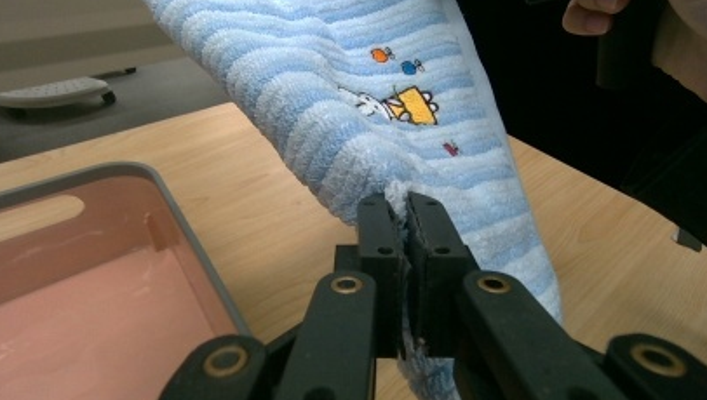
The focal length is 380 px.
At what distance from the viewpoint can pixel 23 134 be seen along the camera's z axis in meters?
1.48

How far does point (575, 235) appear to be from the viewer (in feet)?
1.24

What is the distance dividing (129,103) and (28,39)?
61.1cm

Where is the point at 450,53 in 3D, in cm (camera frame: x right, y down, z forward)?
(4.9, -7.5, 19.2)

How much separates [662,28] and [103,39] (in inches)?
57.31

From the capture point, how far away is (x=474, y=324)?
65mm

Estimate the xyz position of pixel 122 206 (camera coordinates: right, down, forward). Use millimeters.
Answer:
(-187, 5, 306)

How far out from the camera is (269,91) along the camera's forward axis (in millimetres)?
134

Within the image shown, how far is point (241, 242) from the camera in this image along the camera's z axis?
0.35 meters

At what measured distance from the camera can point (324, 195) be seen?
13.6 centimetres

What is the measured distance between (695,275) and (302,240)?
36.7cm

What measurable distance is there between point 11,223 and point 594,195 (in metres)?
0.60

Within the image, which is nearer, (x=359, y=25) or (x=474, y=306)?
(x=474, y=306)

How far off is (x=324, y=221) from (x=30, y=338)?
0.24 metres

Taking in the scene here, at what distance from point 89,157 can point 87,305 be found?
22.4cm

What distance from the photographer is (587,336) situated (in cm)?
29.2

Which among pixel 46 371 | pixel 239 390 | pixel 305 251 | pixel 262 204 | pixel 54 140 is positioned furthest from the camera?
pixel 54 140

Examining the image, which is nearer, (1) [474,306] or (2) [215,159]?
(1) [474,306]

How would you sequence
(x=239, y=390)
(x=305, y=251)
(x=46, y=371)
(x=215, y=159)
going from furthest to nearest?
1. (x=215, y=159)
2. (x=305, y=251)
3. (x=46, y=371)
4. (x=239, y=390)

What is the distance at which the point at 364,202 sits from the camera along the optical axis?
0.11 metres

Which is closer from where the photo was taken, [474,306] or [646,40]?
[474,306]

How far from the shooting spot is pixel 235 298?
0.31 metres

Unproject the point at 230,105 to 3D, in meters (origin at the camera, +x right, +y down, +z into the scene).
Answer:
(-0.178, -0.138, 0.552)
